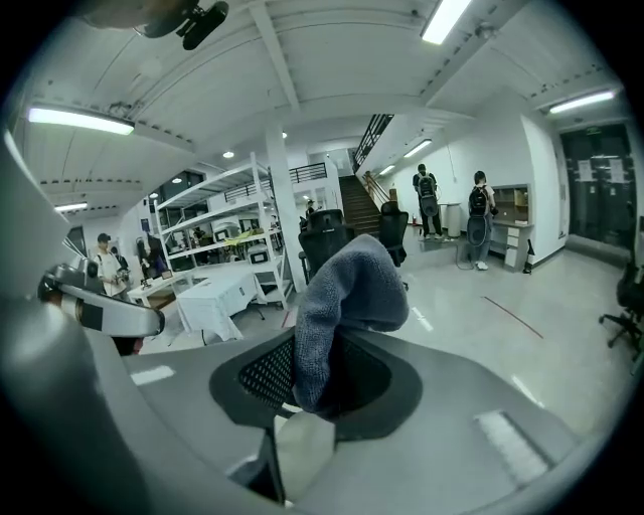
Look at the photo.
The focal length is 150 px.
| the surface at <271, 308> behind the surface at <420, 341> (depth) (m) | 0.90 |
| the cloth at <340, 293> z-depth (m) | 0.09 |
| depth at the surface at <243, 321> (m) | 1.72 |
| farther from viewpoint the surface at <371, 289> vs the surface at <291, 253> | surface at <291, 253> |
| estimated depth of the surface at <313, 159> (m) | 6.82 |
| the surface at <232, 204> depth from viewpoint (m) | 1.62 |
